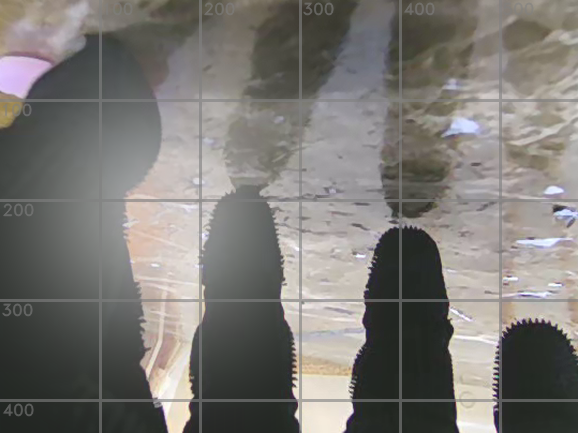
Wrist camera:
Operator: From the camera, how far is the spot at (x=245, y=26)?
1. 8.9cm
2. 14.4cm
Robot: 1. 8.9cm
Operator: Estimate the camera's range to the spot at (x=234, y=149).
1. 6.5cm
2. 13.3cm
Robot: 2. 13.3cm
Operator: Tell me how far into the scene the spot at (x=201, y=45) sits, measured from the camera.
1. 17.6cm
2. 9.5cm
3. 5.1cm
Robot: 2. 9.5cm
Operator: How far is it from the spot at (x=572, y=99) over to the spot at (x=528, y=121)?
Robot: 0.9cm
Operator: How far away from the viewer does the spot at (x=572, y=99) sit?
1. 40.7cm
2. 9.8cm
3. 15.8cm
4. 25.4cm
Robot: 2. 9.8cm
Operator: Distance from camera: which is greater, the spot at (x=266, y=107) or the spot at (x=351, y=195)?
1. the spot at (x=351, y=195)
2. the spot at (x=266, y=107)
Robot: 1. the spot at (x=351, y=195)
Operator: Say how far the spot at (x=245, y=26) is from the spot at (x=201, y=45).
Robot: 1.0cm
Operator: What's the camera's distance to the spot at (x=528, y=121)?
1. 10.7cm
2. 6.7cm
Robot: 1. 10.7cm
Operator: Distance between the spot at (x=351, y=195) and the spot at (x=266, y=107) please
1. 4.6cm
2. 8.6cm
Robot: 1. 4.6cm
